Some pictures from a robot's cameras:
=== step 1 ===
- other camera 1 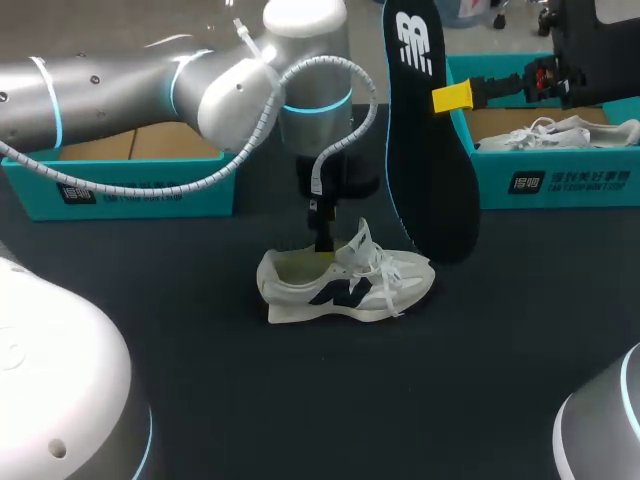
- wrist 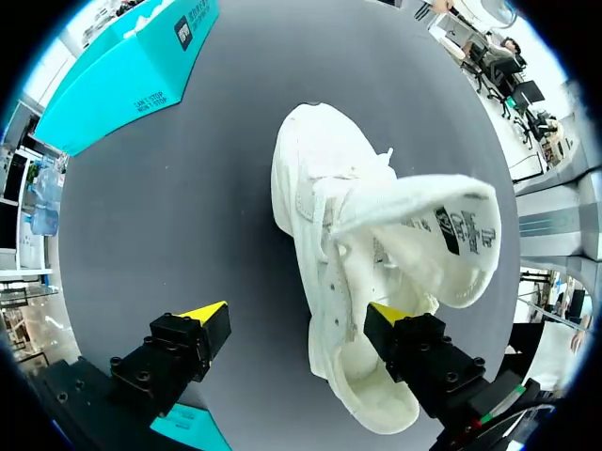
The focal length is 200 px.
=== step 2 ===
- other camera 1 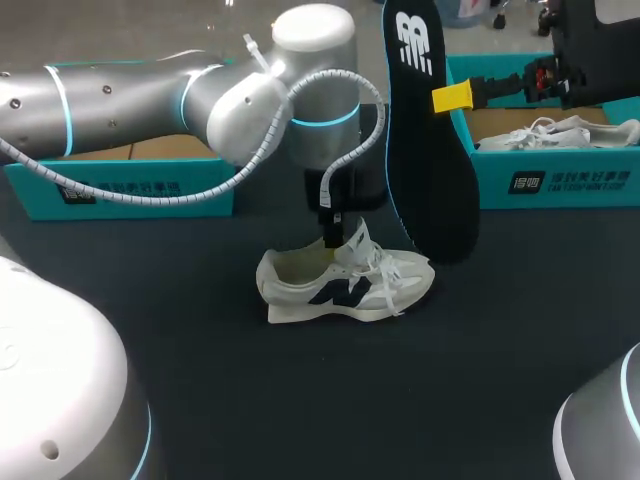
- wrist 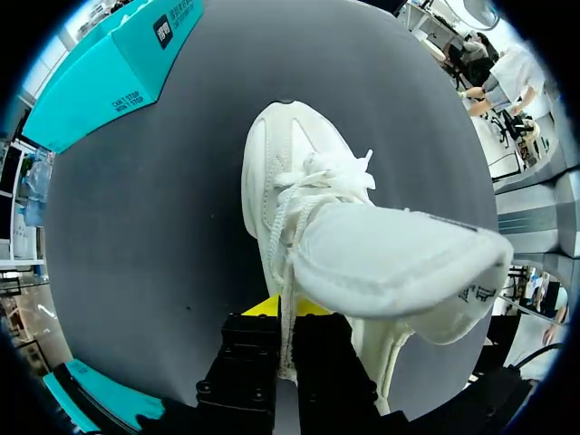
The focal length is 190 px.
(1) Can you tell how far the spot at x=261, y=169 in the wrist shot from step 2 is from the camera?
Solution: 0.119 metres.
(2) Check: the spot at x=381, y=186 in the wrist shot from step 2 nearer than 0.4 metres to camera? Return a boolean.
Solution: True
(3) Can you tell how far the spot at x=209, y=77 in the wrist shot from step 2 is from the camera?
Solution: 0.189 metres.
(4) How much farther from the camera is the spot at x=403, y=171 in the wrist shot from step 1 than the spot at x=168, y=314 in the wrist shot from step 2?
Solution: 0.054 metres.
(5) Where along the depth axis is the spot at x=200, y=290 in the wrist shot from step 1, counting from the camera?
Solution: 0.182 metres.
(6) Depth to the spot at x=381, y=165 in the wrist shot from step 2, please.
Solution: 0.200 metres.
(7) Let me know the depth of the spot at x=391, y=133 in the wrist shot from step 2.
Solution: 0.208 metres.
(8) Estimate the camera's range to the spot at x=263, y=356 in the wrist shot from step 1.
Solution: 0.181 metres.
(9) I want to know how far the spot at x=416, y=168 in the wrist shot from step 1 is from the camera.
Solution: 0.214 metres.
